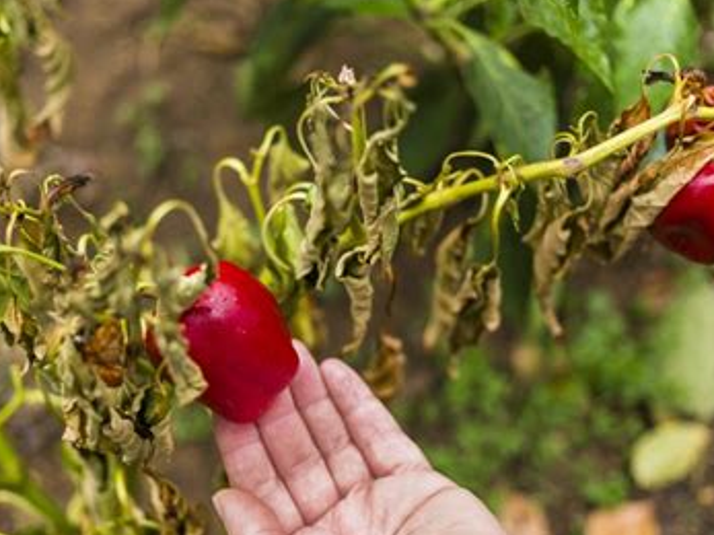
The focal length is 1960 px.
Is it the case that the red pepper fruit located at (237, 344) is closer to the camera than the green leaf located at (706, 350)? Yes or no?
yes

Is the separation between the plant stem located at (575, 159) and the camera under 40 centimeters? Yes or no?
no

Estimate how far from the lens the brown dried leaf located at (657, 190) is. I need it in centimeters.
76.7

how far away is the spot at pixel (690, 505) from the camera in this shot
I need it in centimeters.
113.7

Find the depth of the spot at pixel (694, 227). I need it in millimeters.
782

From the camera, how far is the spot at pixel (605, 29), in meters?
0.819

